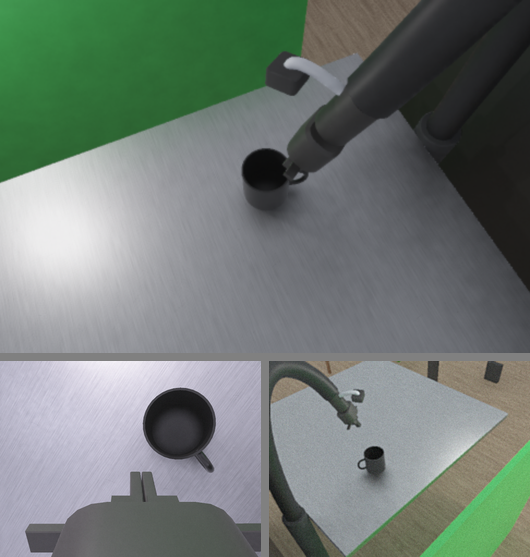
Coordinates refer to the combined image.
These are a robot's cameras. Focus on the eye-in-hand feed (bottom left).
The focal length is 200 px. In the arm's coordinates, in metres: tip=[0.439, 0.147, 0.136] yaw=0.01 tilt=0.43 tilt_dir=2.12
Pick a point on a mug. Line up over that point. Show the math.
Mug: at (180, 425)
Going straight down, the gripper lands at: (159, 461)
Error right in the image ≈ 0.034 m
Error up in the image ≈ 0.062 m
Image right, in the arm's axes = (cos(yaw), sin(yaw)) = (cos(0.01), sin(0.01)) = (1.000, 0.010)
Image up, in the arm's axes = (-sin(yaw), cos(yaw)) = (-0.010, 1.000)
Move = error right × image right + error up × image up = 0.034 × (1.000, 0.010) + 0.062 × (-0.010, 1.000) = (0.033, 0.062) m
New position = tip + move = (0.439, 0.147) + (0.033, 0.062) = (0.472, 0.209) m
Distance to move = √(0.033² + 0.062²) = 0.070 m
Lined up before moving (within 0.02 m)? 0.070 ≥ 0.02, so no
